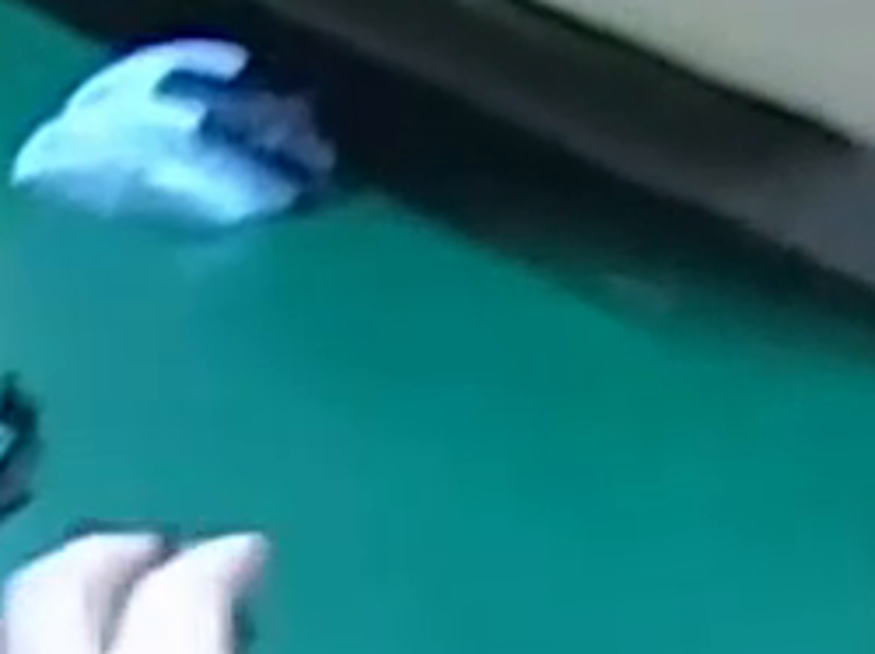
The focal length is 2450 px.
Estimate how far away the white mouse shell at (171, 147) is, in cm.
84.1
